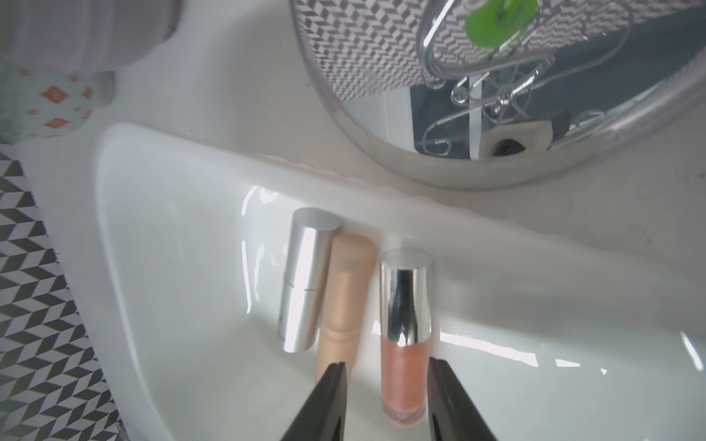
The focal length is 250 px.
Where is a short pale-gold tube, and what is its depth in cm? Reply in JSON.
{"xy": [354, 250], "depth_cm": 11.6}
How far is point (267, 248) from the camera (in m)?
0.16
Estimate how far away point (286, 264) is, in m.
0.13
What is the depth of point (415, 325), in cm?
10.3
